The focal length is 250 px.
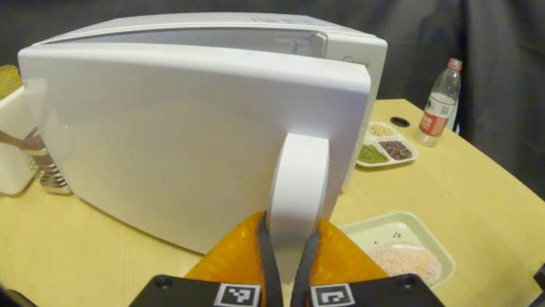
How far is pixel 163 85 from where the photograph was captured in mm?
118

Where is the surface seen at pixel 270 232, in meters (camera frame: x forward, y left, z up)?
(0.115, 0.001, -0.044)

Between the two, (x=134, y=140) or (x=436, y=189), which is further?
(x=436, y=189)

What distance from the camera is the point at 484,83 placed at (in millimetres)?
605

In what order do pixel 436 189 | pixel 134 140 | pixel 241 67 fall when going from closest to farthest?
1. pixel 241 67
2. pixel 134 140
3. pixel 436 189

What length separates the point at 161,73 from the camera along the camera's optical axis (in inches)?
4.47

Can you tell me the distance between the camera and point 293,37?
222 millimetres

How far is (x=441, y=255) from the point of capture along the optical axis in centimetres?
26.5

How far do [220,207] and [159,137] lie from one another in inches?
2.77

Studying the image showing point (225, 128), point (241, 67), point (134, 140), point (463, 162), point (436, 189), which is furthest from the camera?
point (463, 162)

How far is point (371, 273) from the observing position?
83mm

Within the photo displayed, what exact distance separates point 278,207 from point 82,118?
0.166 meters

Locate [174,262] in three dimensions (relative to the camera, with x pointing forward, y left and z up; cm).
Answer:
(27.9, 12.8, -16.8)

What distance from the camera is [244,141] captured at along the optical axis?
5.16 inches

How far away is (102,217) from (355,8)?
0.885 meters

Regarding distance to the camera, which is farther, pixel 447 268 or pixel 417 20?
pixel 417 20

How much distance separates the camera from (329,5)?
59.8cm

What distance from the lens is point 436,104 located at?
44.7cm

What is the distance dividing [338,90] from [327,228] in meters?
0.078

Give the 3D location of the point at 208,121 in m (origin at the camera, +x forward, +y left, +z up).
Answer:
(0.127, 0.034, 0.019)

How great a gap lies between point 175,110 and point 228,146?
37mm

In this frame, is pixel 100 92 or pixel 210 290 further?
pixel 100 92

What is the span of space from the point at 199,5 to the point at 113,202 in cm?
57.3
